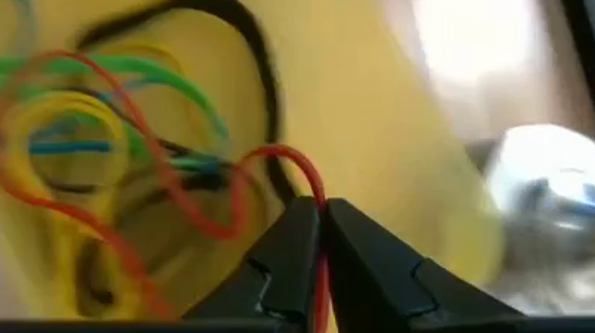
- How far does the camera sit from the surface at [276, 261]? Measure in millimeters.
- 74 millimeters
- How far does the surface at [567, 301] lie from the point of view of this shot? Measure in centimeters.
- 19.9 centimeters
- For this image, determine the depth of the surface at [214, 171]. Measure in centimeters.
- 17.1 centimeters
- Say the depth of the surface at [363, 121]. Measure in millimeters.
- 182 millimeters
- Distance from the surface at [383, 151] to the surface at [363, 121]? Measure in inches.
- 0.5 inches
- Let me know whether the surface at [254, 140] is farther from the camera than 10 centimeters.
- Yep
